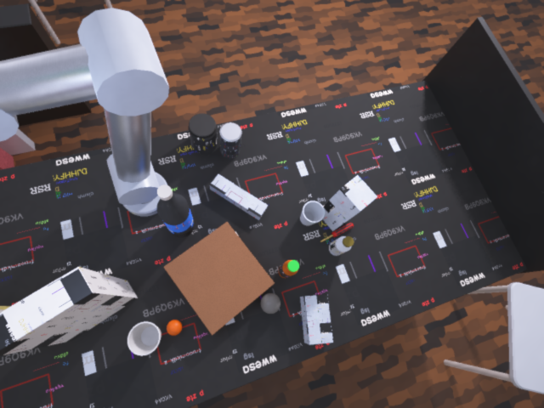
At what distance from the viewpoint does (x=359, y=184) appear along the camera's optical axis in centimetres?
84.7

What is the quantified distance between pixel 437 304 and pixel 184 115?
66.74 inches

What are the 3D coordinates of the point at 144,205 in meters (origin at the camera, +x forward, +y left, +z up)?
(0.939, 0.376, -0.004)

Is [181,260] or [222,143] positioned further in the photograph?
[222,143]

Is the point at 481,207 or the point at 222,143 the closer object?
the point at 222,143

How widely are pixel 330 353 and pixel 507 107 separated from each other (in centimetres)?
135.4

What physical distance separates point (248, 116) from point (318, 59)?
2.320 feet

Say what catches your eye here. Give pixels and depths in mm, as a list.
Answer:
- jar (203,133): 953 mm
- cup (312,212): 1031 mm
- box (62,310): 571 mm

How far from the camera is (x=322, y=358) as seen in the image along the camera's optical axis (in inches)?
65.44

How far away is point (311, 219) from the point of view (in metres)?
1.032

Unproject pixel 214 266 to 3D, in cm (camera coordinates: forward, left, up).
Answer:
(89.2, 16.1, -17.6)

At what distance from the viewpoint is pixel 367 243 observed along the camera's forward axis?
3.407ft

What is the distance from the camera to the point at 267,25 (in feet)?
7.570

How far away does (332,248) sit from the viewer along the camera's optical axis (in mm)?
979

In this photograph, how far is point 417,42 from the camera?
2.470 metres

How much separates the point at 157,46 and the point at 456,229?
2074mm

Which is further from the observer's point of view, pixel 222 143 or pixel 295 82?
pixel 295 82

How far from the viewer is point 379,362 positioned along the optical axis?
1696 millimetres
